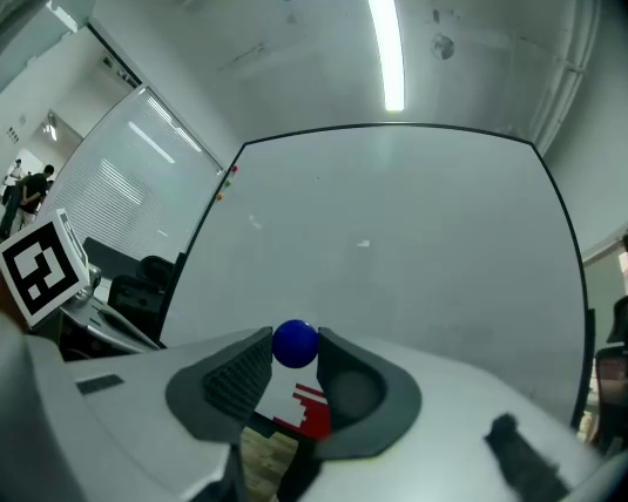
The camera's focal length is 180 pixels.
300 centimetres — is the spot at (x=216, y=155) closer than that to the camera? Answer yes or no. Yes
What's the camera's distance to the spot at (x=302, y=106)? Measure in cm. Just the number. 212.3
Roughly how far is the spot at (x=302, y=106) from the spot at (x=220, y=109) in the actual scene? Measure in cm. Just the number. 116.5
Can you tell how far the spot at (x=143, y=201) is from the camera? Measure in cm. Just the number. 117.3
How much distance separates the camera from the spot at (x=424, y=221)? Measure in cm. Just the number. 36.6
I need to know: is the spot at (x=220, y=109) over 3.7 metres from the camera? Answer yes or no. No
